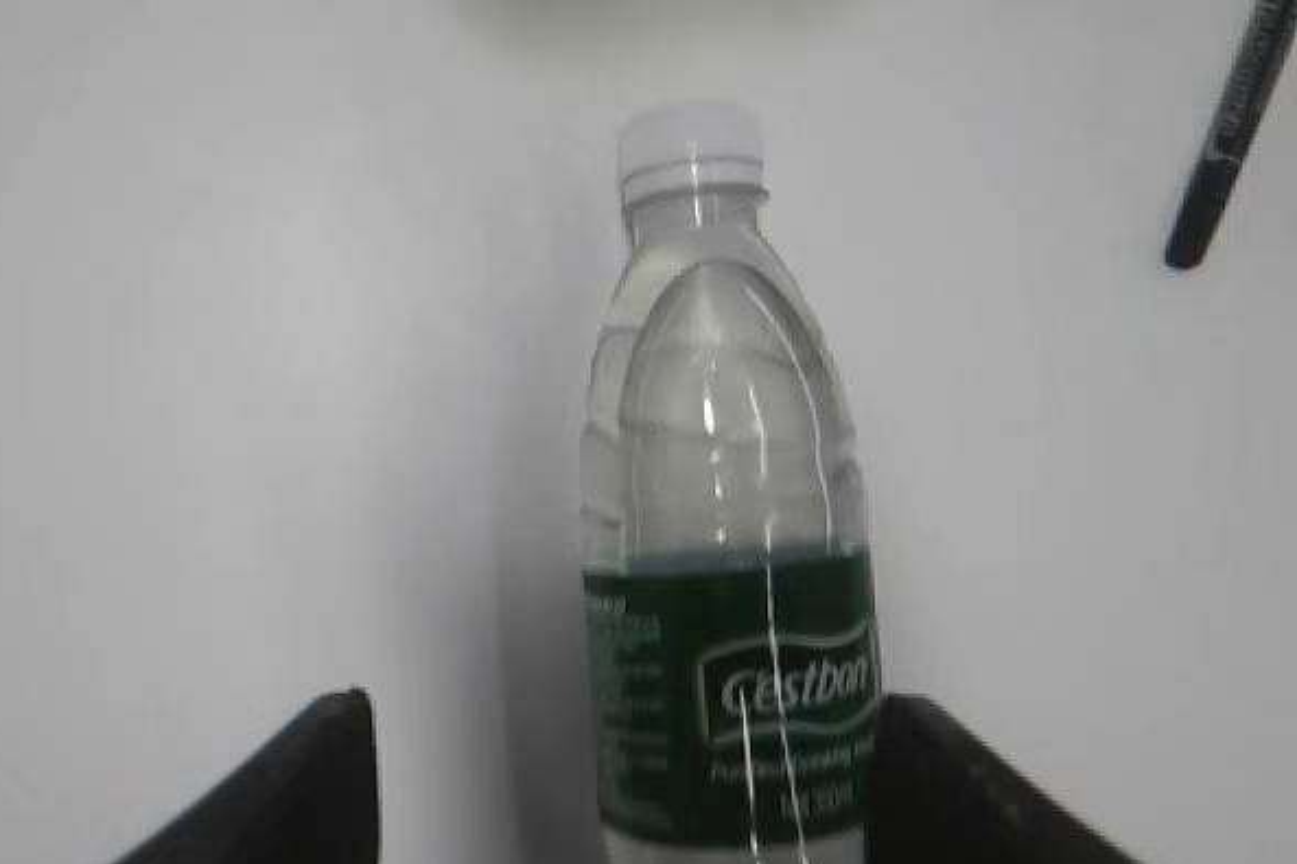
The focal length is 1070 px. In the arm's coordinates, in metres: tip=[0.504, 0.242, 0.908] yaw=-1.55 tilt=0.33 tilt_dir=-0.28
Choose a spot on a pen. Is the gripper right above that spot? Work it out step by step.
Pen: pixel (1225, 138)
Where the gripper would land: (553, 589)
Gap right in the image ≈ 0.164 m
Gap up in the image ≈ 0.110 m
Image right, in the arm's axes = (cos(yaw), sin(yaw)) = (cos(-1.55), sin(-1.55)) = (0.021, -1.000)
Image up, in the arm's axes = (-sin(yaw), cos(yaw)) = (1.000, 0.021)
Move = gap right × image right + gap up × image up = 0.164 × (0.021, -1.000) + 0.110 × (1.000, 0.021) = (0.113, -0.162) m
New position = tip + move = (0.504, 0.242) + (0.113, -0.162) = (0.617, 0.080) m
Length of the move = √(0.113² + (-0.162)²) = 0.198 m
Lined up (within 0.02 m)? 0.198 ≥ 0.02, so no
